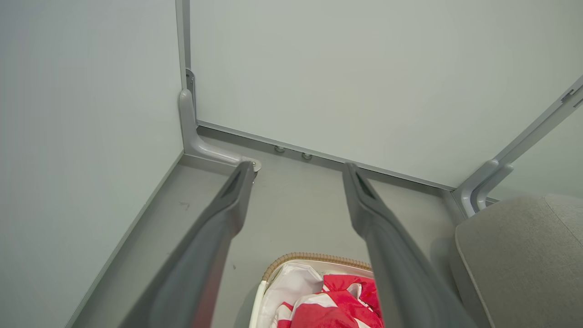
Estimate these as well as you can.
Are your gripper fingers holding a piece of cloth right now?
No, nothing is held between my gripper fingers.
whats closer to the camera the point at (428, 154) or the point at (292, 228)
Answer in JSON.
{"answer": "point at (292, 228)"}
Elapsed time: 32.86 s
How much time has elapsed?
32.86 s
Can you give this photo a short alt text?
A gripper points down at a grey floor beside pale partition panels, with a basket of red and white fabric below.
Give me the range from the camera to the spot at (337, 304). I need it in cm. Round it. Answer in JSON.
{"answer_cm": 38}
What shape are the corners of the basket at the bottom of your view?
Rounded
